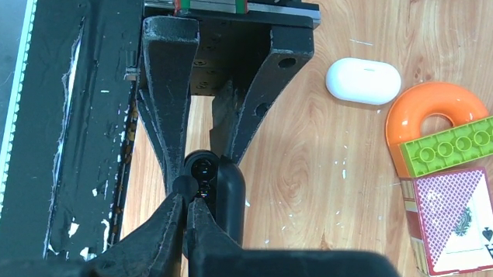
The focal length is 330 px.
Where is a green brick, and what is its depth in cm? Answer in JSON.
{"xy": [466, 143], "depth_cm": 28.8}
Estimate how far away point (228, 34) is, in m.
0.144
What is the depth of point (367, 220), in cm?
32.0
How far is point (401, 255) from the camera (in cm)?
31.7
